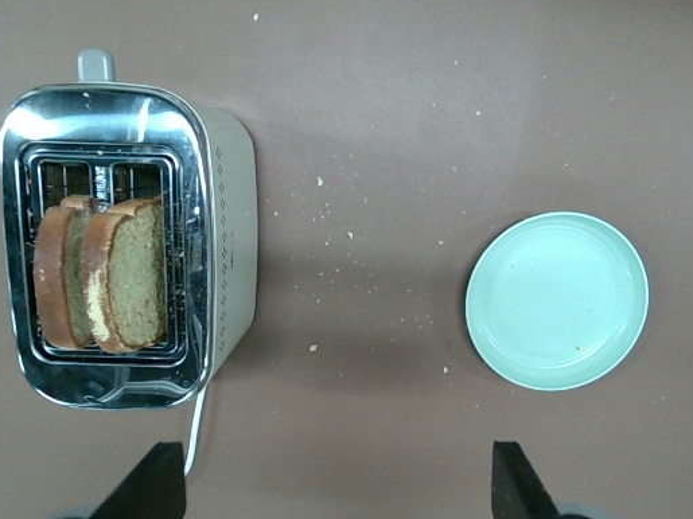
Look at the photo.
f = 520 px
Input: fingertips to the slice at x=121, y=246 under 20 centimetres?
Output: nope
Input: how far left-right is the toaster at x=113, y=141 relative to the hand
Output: 17.5 centimetres left
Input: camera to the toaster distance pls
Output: 36.9 centimetres
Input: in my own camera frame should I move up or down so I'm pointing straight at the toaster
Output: up
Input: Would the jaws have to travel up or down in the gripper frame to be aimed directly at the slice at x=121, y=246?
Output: up
